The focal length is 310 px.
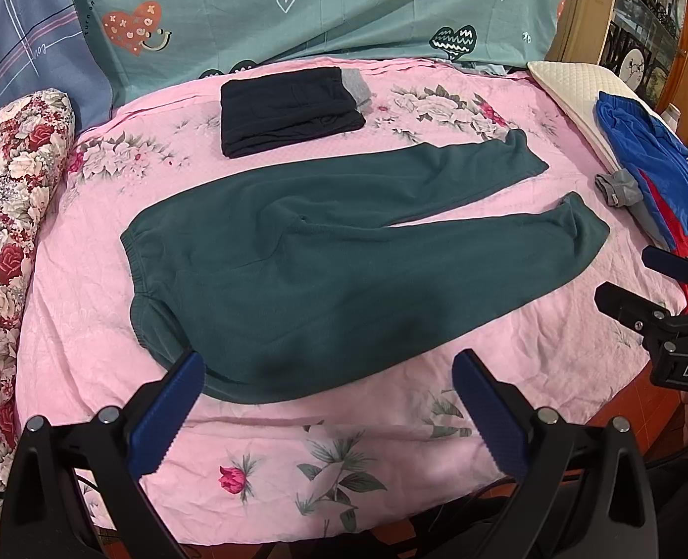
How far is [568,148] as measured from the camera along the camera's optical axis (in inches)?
20.94

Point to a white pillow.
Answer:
(570, 83)

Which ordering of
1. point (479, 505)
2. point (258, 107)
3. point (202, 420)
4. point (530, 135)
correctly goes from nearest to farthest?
point (479, 505) → point (202, 420) → point (258, 107) → point (530, 135)

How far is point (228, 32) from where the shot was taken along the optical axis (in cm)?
45.7

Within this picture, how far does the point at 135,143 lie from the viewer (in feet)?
1.47

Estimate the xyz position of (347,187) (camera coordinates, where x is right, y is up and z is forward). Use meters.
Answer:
(0.005, 0.117, 0.378)

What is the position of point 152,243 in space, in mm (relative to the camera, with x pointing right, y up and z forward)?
(-237, 43, 324)

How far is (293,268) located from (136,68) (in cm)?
65.8

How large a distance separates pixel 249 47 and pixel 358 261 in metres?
0.56

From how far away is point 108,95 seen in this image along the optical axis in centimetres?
43.0

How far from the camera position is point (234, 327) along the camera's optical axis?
0.941 ft

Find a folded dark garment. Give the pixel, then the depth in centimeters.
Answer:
(287, 108), 42.2 centimeters

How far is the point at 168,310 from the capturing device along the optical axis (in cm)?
28.9

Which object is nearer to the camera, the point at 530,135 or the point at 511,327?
the point at 511,327

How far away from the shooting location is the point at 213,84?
50.8 cm

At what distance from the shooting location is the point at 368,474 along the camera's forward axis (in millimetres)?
217

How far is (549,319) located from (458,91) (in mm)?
526

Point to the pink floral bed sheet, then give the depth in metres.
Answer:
[278, 454], 0.227 metres

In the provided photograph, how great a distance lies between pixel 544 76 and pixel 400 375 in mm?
888

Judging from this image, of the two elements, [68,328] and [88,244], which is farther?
[88,244]
